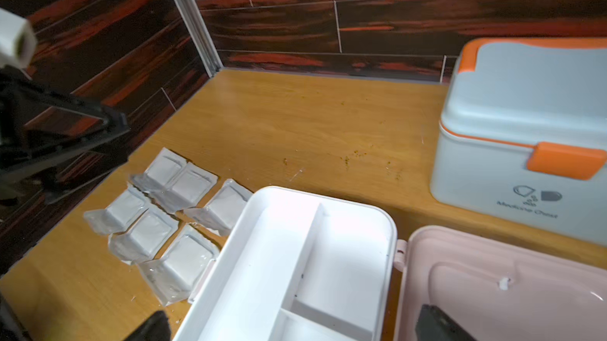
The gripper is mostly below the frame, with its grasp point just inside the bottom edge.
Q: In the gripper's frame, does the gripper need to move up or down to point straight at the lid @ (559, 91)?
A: You'd move up.
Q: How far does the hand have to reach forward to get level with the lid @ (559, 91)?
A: Estimated 0.194 m.
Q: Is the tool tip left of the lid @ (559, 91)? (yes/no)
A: Yes
